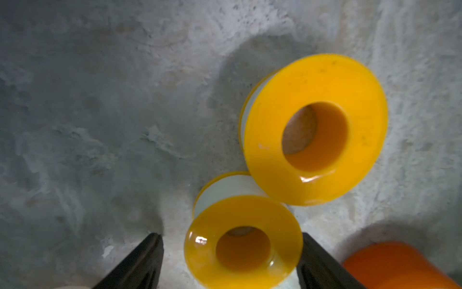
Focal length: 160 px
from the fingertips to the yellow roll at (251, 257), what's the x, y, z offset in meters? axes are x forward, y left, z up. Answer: (-0.006, -0.012, -0.007)
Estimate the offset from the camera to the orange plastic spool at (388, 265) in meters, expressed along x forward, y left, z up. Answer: (0.098, -0.098, -0.068)
